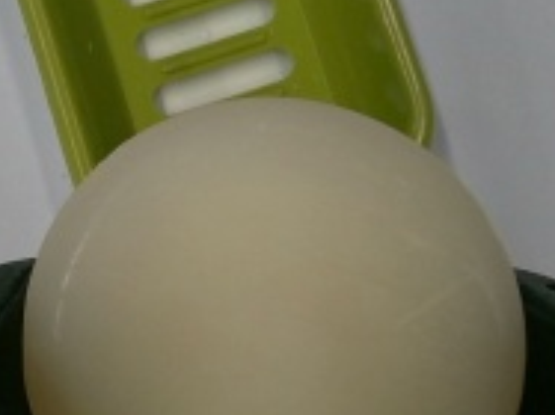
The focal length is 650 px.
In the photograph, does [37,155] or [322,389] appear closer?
[322,389]

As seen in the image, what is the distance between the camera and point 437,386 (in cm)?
7.7

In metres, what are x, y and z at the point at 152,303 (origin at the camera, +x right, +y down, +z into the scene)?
(-0.015, 0.011, 0.073)

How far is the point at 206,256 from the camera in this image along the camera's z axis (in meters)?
0.074

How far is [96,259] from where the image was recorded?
7.5 cm

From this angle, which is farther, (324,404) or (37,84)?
(37,84)

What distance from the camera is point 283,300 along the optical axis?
0.074 metres

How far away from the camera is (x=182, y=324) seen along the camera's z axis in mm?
73

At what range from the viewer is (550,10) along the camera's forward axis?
21.6 centimetres

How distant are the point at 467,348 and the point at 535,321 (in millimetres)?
14

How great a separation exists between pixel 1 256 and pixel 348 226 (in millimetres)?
148

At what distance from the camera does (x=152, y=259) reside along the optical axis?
7.4cm

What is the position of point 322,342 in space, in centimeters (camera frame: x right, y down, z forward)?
(0.5, 1.5, 7.4)

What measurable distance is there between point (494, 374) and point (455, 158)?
0.133 m

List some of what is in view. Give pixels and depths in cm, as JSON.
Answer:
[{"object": "dish", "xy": [235, 7], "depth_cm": 19.7}, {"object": "cream-white ball", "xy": [271, 342], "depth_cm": 7.4}]

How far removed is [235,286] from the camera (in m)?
0.073

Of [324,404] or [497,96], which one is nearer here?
[324,404]
